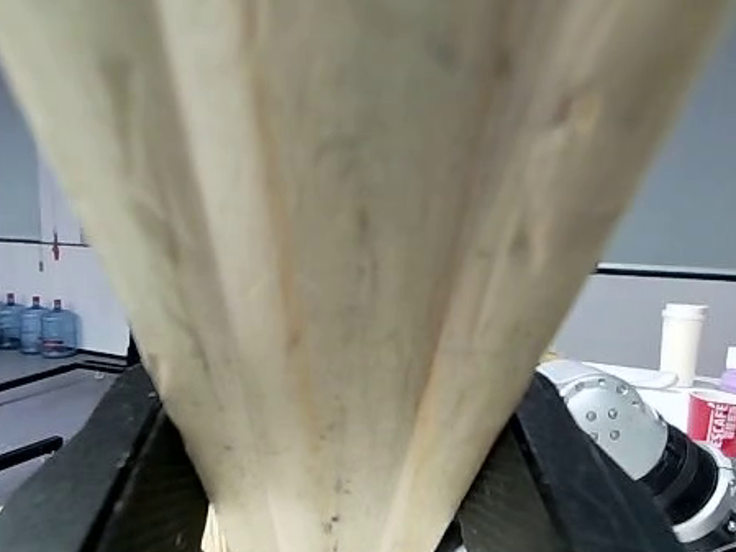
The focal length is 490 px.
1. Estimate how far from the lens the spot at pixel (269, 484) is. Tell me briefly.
Roughly 6.6 cm from the viewpoint.
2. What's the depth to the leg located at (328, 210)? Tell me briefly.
Approximately 4.4 cm.
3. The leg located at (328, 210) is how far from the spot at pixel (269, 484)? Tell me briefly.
~4.2 cm
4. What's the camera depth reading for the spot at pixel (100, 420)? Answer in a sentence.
It's roughly 6.2 cm from the lens.
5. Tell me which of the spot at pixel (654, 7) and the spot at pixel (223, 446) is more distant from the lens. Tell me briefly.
Probably the spot at pixel (223, 446).
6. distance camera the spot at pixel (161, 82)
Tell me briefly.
Somewhere near 3.9 cm.
